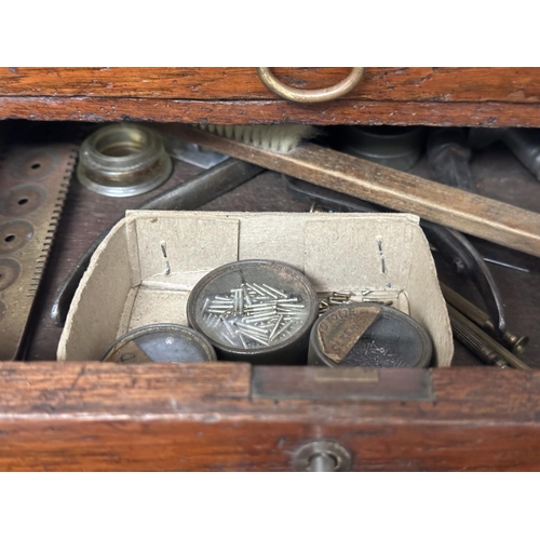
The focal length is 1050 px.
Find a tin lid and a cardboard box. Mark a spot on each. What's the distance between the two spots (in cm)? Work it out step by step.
Tin lid: pixel (253, 306), depth ≈ 31.9 cm
Cardboard box: pixel (216, 240), depth ≈ 32.5 cm
Gap in the image plane ≈ 2.3 cm
Depth gap = 32.5 − 31.9 = 0.6 cm
Distance = √(gap in the image plane² + depth gap²) = √(2.3² + 0.6²) = 2.4 cm
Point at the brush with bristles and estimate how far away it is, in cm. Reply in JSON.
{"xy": [266, 135], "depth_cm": 34.6}
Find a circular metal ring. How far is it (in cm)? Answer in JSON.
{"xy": [310, 93], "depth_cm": 29.5}
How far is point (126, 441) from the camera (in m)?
0.251
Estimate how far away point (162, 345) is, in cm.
30.8
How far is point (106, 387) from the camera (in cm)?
24.9
